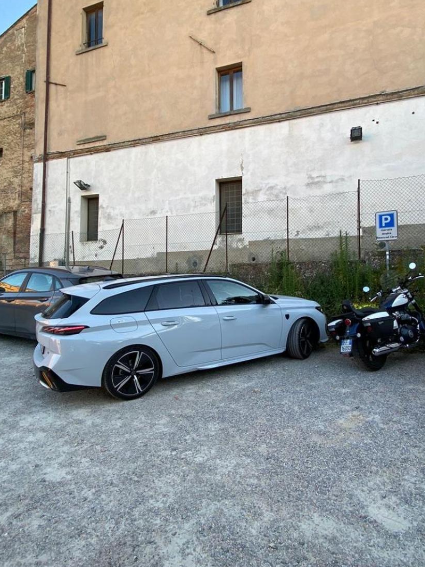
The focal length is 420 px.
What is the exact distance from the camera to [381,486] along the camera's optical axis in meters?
2.96

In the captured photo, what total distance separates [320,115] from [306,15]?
3.21m

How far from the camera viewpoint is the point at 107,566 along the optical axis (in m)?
2.32

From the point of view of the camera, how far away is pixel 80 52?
1665cm

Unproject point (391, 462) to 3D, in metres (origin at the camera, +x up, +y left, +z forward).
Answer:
(-1.38, -1.39, 3.30)

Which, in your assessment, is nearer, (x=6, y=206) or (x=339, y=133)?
(x=339, y=133)

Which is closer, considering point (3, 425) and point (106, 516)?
point (106, 516)

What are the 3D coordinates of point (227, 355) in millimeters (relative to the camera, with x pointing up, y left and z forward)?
(-967, -208, 5779)

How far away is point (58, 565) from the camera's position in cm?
234

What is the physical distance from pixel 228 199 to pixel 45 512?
12.4 metres

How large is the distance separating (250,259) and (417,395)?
8837 millimetres

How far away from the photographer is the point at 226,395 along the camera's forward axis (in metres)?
5.01

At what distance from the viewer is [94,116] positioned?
645 inches

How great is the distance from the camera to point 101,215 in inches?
635

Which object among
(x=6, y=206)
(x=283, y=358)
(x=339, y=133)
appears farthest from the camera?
(x=6, y=206)

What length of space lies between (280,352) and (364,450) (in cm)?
294

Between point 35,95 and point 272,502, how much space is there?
754 inches

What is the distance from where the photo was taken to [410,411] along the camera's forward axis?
4.34m

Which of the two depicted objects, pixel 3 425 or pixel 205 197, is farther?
pixel 205 197

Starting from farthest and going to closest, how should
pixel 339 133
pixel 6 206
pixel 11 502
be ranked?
pixel 6 206
pixel 339 133
pixel 11 502

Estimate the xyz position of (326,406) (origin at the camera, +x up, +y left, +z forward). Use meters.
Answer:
(-1.32, -1.23, 4.56)

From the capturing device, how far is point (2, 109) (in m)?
24.7

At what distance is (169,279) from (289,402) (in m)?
2.18
